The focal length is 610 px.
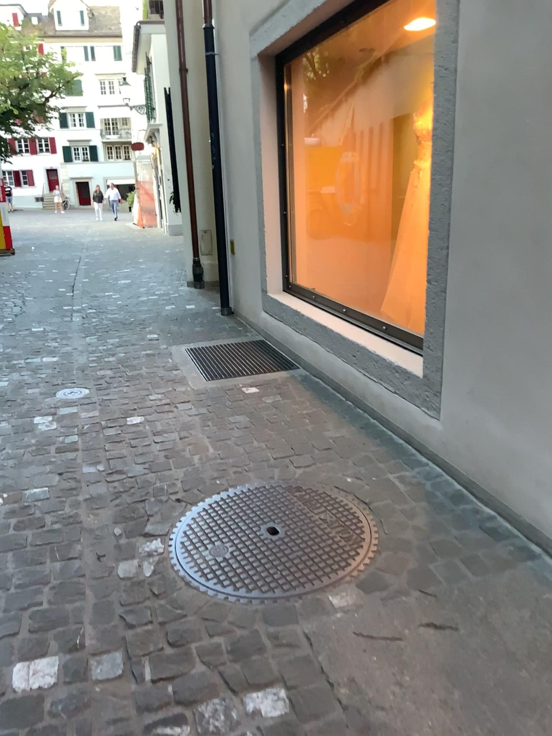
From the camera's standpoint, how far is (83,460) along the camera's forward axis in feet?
9.23

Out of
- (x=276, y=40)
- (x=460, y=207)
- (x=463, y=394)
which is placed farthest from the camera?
(x=276, y=40)

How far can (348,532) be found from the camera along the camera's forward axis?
215 cm

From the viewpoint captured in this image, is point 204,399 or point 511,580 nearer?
point 511,580

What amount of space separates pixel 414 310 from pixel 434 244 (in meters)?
1.81

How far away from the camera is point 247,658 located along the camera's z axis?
159 centimetres

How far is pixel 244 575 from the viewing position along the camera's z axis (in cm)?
194

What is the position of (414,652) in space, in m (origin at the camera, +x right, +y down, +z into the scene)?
(0.36, 0.76, 1.59)

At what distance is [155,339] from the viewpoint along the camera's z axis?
4902 mm

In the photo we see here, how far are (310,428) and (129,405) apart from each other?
1100mm

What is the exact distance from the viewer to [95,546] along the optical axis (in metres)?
2.14

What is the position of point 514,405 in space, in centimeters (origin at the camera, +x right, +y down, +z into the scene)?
(78, 15, 200)

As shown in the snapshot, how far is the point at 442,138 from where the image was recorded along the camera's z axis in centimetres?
222

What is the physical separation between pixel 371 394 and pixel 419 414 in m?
0.48

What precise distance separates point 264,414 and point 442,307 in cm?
125

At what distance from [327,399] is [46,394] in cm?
170

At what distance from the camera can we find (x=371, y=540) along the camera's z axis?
2.08m

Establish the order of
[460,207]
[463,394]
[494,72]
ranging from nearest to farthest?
[494,72], [460,207], [463,394]

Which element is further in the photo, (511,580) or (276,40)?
(276,40)

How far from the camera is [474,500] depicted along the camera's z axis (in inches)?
90.4

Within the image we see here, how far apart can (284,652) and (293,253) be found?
11.5 feet

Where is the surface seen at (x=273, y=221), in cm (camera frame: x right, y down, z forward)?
(-1, -106, 467)

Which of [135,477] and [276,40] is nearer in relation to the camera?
[135,477]
